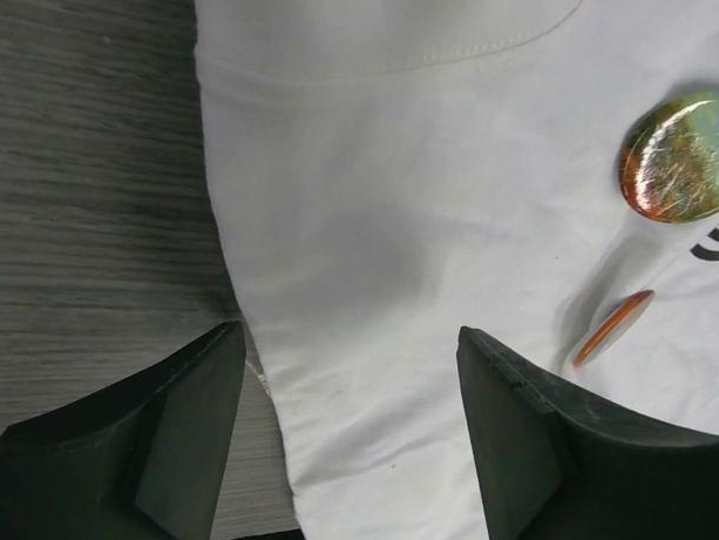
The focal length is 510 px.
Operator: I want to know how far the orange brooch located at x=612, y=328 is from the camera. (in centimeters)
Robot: 19.9 centimeters.
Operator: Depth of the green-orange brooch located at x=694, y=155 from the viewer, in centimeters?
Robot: 16.0 centimeters.
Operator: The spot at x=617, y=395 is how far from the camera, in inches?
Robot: 10.2 inches.
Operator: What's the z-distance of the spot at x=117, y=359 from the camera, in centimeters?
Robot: 14.8 centimeters.
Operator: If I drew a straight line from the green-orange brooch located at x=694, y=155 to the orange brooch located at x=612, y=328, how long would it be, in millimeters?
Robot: 71 millimeters.
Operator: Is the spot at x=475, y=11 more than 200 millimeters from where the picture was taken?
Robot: No.
